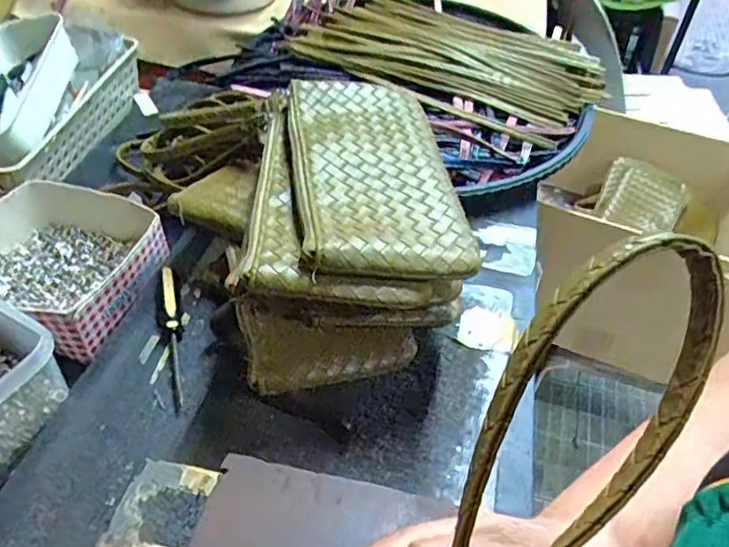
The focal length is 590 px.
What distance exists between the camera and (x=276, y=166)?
1.413 feet

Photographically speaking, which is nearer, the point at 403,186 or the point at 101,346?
the point at 403,186

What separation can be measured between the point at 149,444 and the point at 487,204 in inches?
15.18

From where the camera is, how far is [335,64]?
703 millimetres

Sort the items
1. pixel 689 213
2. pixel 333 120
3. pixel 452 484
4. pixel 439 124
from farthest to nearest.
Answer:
pixel 689 213, pixel 439 124, pixel 333 120, pixel 452 484

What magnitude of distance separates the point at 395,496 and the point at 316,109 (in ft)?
0.930

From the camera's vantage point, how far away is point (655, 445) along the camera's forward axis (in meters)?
0.168

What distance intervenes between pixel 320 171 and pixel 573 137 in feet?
1.314

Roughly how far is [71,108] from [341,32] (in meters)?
0.333

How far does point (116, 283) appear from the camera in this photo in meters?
0.461

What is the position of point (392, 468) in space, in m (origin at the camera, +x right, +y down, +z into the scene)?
(0.018, 0.129, 0.394)

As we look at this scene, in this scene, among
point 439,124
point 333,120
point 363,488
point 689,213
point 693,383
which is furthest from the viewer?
point 689,213

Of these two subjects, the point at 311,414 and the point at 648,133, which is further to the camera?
the point at 648,133

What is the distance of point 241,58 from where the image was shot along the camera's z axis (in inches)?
29.63

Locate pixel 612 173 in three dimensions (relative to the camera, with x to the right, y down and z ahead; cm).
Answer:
(40.7, -16.4, 97.6)

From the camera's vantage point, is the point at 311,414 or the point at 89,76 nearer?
the point at 311,414

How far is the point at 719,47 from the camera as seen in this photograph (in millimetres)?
2317

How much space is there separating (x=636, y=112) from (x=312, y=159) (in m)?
1.357

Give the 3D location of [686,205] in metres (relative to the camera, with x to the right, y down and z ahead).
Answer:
(0.510, -0.107, 0.941)

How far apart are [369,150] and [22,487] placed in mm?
316

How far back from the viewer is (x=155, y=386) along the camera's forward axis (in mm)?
432

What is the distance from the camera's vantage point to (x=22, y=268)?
0.517 m

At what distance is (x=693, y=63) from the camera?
2.210 metres
